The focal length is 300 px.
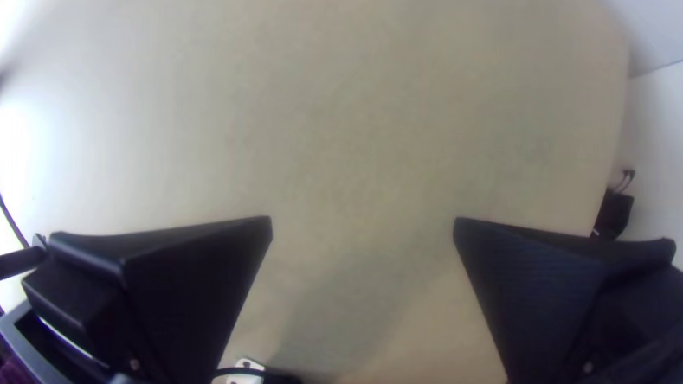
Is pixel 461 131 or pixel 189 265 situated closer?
pixel 189 265

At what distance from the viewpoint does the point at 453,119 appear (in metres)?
0.26

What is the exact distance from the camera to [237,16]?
234mm

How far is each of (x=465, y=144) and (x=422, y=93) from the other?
63 millimetres

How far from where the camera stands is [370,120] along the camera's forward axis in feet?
0.82

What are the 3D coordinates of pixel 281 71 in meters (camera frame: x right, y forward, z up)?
(-0.054, 0.242, 0.104)

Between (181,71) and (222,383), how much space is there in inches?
12.77

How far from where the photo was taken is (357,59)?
246 millimetres

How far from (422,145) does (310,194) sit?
107mm

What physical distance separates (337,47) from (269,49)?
0.06m

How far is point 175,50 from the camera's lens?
0.23m

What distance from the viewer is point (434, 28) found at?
0.815 feet

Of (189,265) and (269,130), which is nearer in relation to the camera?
(189,265)

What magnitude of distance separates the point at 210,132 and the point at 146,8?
17.2 centimetres

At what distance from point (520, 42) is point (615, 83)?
201 mm

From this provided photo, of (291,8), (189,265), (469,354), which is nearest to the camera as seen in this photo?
(189,265)

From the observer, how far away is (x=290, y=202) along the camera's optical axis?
0.823 feet

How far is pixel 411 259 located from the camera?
263 mm

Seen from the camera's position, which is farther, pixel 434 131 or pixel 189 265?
pixel 434 131

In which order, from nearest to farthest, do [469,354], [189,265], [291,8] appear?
1. [189,265]
2. [291,8]
3. [469,354]

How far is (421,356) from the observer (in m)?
0.27

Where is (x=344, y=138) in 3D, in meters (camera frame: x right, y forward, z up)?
(0.003, 0.250, 0.045)

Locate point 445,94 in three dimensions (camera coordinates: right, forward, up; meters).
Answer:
(0.096, 0.254, 0.089)
